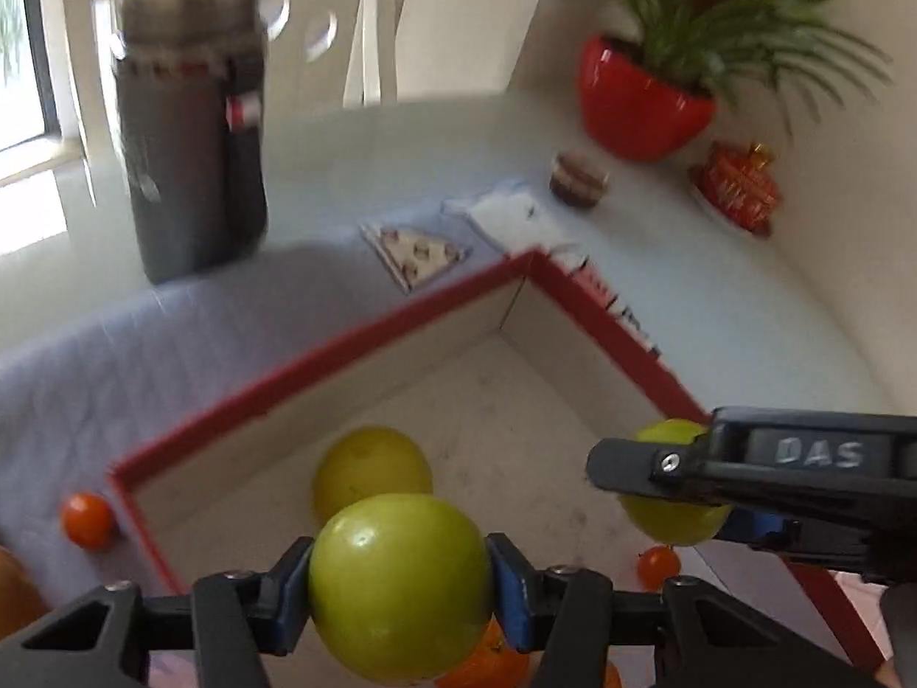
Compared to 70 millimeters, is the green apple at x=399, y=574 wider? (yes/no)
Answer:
no
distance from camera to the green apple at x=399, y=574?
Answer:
11.2 centimeters
